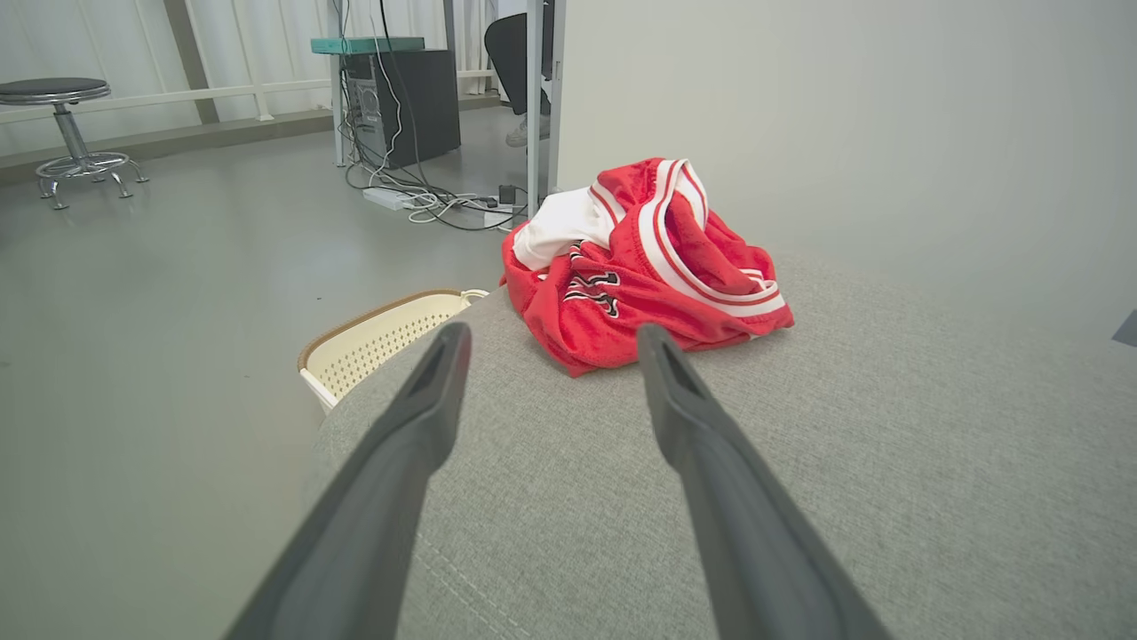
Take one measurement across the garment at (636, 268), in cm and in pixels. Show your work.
Actual size: about 18.9 cm
Opposite edges: (515, 307), (737, 236)
Size in pixels = sqrt((737 - 515)^2 + (307 - 236)^2) = 233 px
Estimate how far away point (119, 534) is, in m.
0.503
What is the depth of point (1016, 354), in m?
0.293
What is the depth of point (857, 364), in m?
0.282
